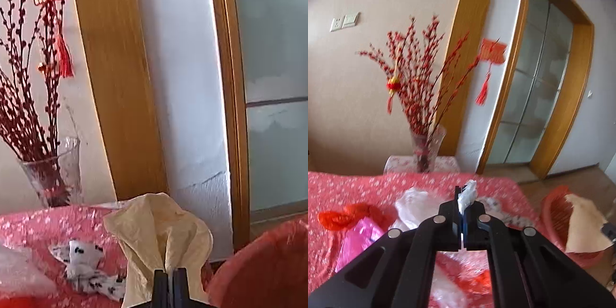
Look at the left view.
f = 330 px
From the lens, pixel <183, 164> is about one hundred centimetres away.
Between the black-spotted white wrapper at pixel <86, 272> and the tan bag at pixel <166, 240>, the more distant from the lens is the black-spotted white wrapper.
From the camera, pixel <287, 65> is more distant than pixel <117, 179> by twenty-three centimetres.
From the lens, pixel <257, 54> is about one hundred eighteen centimetres away.
